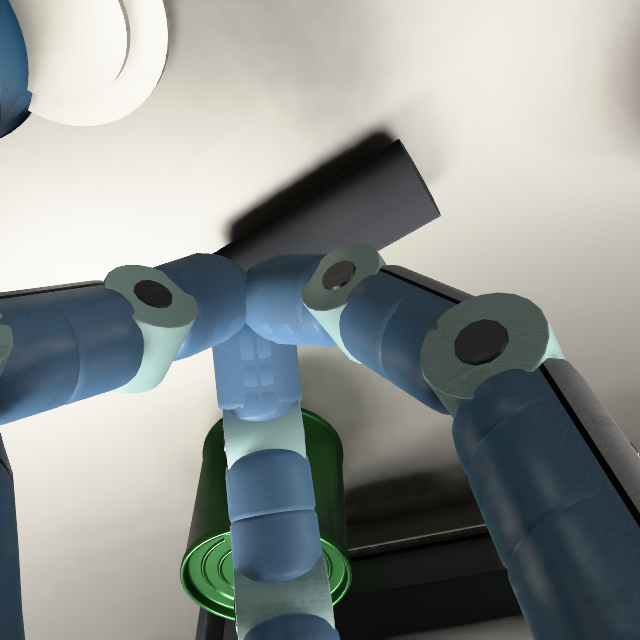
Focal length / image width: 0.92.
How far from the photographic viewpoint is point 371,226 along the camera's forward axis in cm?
17.1

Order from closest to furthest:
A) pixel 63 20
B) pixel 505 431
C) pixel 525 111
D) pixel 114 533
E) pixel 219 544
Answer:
1. pixel 505 431
2. pixel 63 20
3. pixel 525 111
4. pixel 219 544
5. pixel 114 533

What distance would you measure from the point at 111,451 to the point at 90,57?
6.53 inches

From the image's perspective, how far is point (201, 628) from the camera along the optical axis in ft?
0.96

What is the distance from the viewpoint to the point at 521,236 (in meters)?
0.20

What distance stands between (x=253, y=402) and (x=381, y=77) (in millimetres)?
106

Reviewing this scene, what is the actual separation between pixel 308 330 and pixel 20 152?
0.13m

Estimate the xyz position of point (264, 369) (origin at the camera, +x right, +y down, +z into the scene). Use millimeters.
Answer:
(-11, 10, 120)

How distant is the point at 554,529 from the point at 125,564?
297 millimetres

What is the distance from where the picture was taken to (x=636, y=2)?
16.3 cm

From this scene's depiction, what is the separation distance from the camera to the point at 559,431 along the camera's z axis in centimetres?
6.4

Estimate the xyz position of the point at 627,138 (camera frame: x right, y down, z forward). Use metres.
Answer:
(0.096, -0.056, 0.184)

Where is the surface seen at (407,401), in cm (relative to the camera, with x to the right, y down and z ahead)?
(3.6, 3.4, 24.5)

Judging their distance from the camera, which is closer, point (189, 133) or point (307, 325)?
point (307, 325)

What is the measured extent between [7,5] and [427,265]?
144 millimetres

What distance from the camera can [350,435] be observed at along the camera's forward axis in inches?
10.08

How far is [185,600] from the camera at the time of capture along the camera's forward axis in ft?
1.07

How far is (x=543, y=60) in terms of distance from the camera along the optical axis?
0.17m

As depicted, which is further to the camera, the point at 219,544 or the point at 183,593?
the point at 183,593

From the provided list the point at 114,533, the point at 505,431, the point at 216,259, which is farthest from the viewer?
the point at 114,533

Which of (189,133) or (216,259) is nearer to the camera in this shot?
(216,259)

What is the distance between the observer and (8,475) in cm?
6.7

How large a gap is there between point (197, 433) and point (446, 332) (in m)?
0.19
